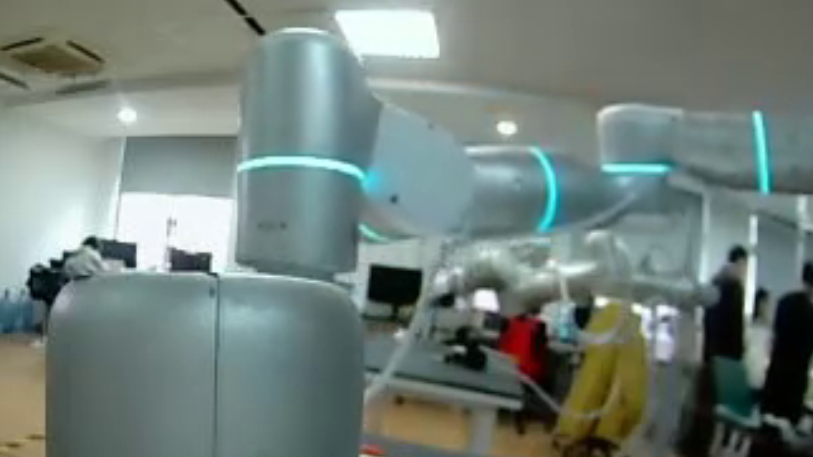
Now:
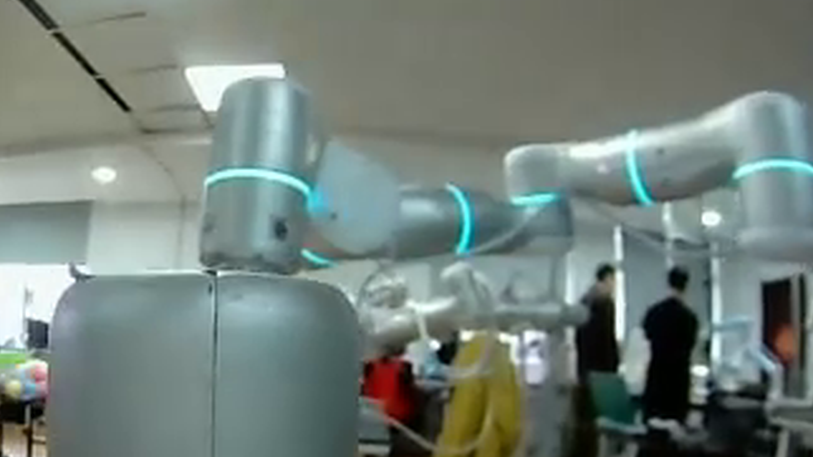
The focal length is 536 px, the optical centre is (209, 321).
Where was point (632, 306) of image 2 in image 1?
[763, 293]
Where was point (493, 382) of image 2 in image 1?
[623, 352]
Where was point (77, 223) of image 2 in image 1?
[223, 156]
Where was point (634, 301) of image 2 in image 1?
[766, 289]
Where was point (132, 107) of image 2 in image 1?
hidden
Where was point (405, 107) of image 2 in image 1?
[552, 62]
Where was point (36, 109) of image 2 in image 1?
[184, 45]
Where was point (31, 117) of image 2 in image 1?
[179, 53]
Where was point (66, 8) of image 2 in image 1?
out of view
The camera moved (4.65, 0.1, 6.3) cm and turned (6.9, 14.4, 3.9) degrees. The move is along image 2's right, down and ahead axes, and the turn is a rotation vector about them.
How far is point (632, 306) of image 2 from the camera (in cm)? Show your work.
Match in image 1: (763, 293)
Lens distortion: too large to triangulate
Estimated depth ≈ 380.6 cm
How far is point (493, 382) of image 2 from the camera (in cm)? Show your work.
Match in image 1: (623, 352)
Lens distortion: too large to triangulate
Estimated depth ≈ 319.7 cm
